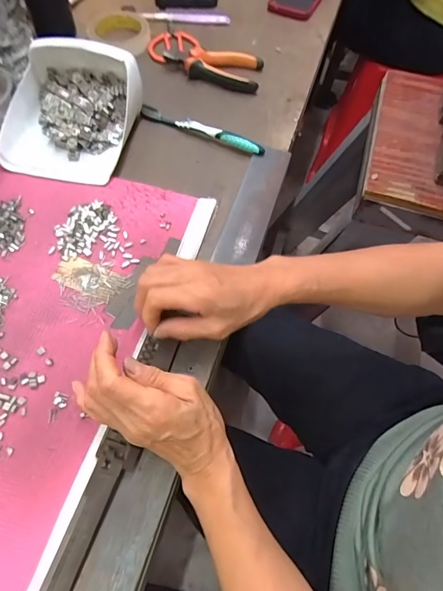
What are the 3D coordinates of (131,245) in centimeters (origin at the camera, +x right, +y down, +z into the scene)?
(-10.2, -5.7, 43.7)

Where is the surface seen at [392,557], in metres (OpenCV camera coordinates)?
(0.129, 0.197, 0.299)

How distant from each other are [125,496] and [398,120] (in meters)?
0.648

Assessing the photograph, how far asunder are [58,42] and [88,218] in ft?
0.755

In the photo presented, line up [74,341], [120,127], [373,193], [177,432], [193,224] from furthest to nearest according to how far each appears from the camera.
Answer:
[373,193] > [120,127] > [193,224] > [74,341] > [177,432]

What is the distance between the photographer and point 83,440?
34.5 centimetres

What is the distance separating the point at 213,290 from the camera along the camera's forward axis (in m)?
0.334

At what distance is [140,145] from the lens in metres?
0.532

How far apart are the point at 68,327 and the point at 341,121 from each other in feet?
4.059

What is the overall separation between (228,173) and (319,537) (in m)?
0.435

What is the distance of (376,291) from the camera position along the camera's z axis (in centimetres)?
37.8

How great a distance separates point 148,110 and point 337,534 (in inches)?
22.34

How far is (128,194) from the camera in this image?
0.472m

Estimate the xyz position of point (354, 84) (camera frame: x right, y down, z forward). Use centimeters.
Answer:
(42.4, -67.3, 123.6)

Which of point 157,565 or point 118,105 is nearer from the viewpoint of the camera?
point 118,105

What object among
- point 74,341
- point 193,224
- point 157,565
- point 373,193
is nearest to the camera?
point 74,341

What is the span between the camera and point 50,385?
0.364 metres

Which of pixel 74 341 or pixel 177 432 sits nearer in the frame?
pixel 177 432

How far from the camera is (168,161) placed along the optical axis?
522 mm

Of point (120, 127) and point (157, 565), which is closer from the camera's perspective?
point (120, 127)

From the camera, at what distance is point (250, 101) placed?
58.4 centimetres

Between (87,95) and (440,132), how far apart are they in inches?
20.98

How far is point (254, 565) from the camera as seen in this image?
0.298m
